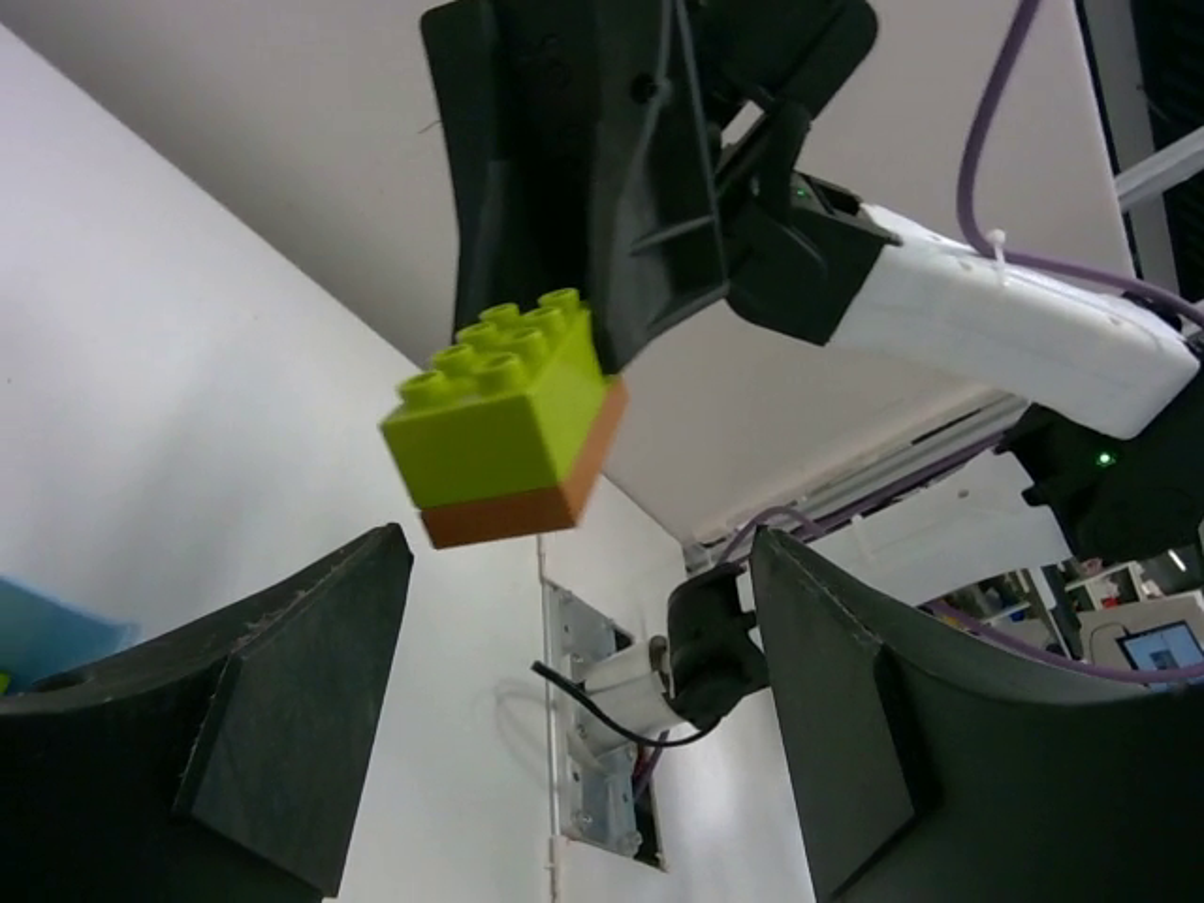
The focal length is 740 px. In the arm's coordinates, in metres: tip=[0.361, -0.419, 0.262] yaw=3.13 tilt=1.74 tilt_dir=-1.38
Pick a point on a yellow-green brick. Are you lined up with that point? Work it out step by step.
Yellow-green brick: at (495, 422)
Where the gripper would land if it went straight down: below the image
Error right in the image ≈ -0.031 m
Error up in the image ≈ 0.002 m
Image right, in the arm's axes = (cos(yaw), sin(yaw)) = (cos(3.13), sin(3.13)) = (-1.000, 0.012)
Image up, in the arm's axes = (-sin(yaw), cos(yaw)) = (-0.012, -1.000)
Move = error right × image right + error up × image up = -0.031 × (-1.000, 0.012) + 0.002 × (-0.012, -1.000) = (0.031, -0.002) m
Goal = tip + move = (0.361, -0.419) + (0.031, -0.002) = (0.392, -0.421) m
Distance to move = √(0.031² + (-0.002)²) = 0.031 m
Lined up (within 0.02 m)? 0.031 ≥ 0.02, so no
